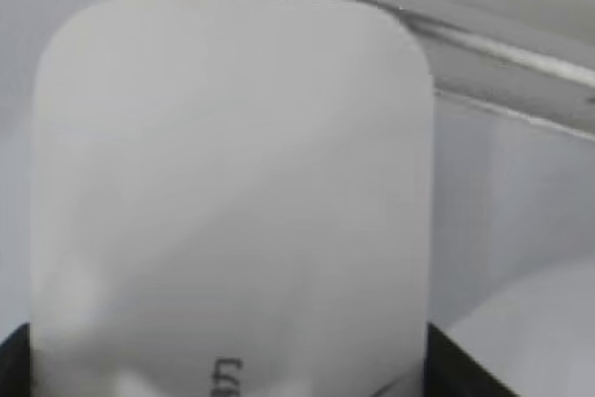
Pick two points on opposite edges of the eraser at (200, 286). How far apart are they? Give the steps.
Actual span ≈ 5.9 cm
Edge pixels: (33, 283), (428, 291)
Apparent span = √((428 − 33)² + (291 − 283)²) = 395 px
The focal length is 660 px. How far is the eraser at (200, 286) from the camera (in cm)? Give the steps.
Depth = focal length × actual span ÷ apparent span = 660 × 5.9 ÷ 395 = 9.9 cm
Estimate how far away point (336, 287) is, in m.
0.099
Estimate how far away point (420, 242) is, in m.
0.099
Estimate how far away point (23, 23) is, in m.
0.131
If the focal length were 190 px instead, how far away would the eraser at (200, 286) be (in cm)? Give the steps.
Depth = focal length × actual span ÷ apparent span = 190 × 5.9 ÷ 395 = 2.8 cm
